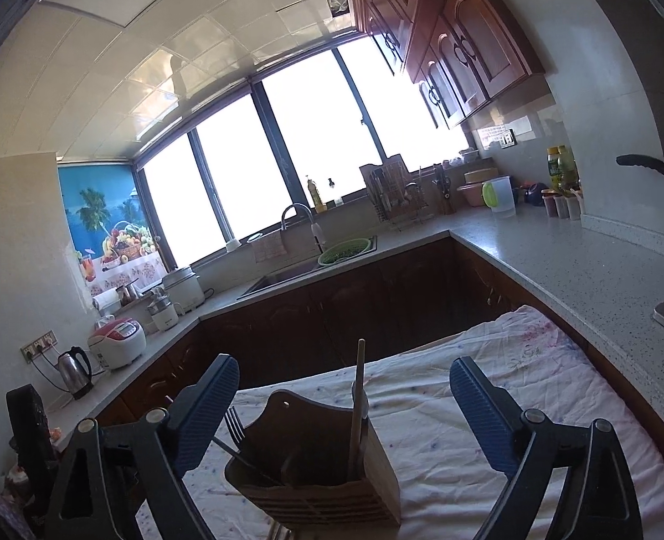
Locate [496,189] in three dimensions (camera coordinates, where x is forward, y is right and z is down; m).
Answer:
(0.948, 0.647, -0.328)

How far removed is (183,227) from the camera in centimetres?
216.3

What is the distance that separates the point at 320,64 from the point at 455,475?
7.513ft

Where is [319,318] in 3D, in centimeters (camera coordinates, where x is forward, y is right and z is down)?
(136.5, -6.1, 23.7)

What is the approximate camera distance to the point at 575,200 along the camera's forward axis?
0.60 m

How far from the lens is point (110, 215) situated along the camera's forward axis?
1.67m

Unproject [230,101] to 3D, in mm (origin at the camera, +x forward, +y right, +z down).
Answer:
(1803, -799, -1308)

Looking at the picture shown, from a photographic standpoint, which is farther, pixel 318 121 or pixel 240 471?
pixel 318 121

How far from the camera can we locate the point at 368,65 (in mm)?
1633

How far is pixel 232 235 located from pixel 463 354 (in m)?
2.01

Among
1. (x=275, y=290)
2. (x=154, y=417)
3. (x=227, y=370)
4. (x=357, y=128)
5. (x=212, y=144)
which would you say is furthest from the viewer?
(x=212, y=144)

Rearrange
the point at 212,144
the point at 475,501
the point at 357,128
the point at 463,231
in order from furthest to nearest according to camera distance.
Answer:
1. the point at 212,144
2. the point at 357,128
3. the point at 463,231
4. the point at 475,501

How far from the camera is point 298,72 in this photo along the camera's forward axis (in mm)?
1718

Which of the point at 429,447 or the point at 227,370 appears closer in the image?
the point at 227,370

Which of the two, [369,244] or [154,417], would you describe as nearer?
[154,417]

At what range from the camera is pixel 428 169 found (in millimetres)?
1602

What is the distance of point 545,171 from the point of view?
924 millimetres

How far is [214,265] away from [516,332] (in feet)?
6.65

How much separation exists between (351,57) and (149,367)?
90.50 inches

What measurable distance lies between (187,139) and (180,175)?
1.020ft

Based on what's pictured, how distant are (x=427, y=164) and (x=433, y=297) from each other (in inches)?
39.02

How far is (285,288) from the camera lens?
4.433 feet

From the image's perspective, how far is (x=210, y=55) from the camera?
49.20 inches
